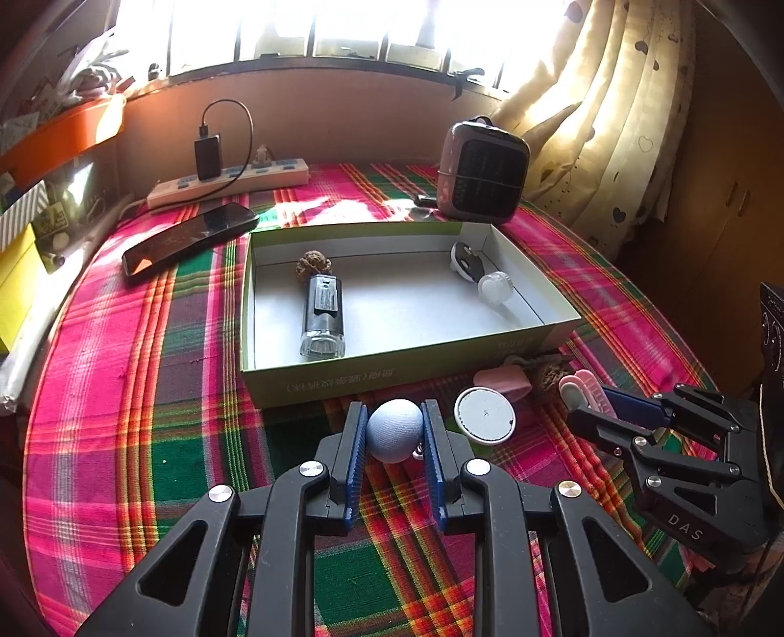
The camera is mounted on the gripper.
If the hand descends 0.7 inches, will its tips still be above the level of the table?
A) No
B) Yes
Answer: B
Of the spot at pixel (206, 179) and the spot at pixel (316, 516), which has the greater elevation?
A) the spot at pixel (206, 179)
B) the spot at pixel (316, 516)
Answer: B
